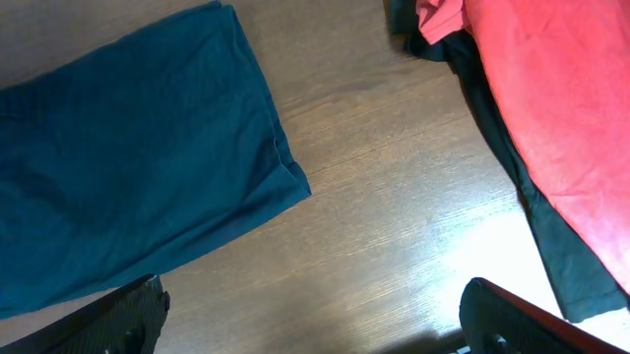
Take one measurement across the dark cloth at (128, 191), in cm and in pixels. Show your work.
True size ≈ 29.4 cm
Edge pixels: (73, 62), (164, 272)
Apparent size = √((164 - 73)² + (272 - 62)²) = 229 px
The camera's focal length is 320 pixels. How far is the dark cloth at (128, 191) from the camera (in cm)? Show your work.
Depth = focal length × true size / apparent size = 320 × 29.4 / 229 = 41.1 cm
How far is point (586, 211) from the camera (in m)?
0.36
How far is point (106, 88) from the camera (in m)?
0.40
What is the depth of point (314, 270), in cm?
38.9
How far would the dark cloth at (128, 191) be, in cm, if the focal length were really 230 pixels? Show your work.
Depth = focal length × true size / apparent size = 230 × 29.4 / 229 = 29.5 cm
